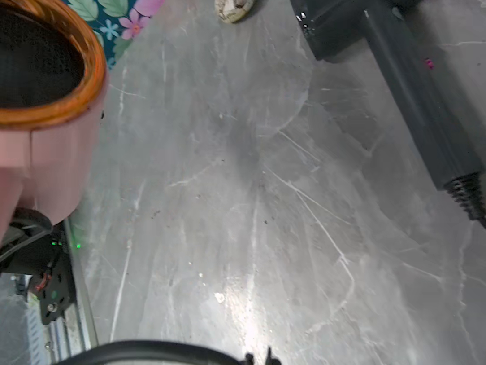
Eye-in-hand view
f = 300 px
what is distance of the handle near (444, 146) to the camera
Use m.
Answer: Approximately 0.229 meters.
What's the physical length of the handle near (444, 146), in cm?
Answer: 16.4 centimeters.
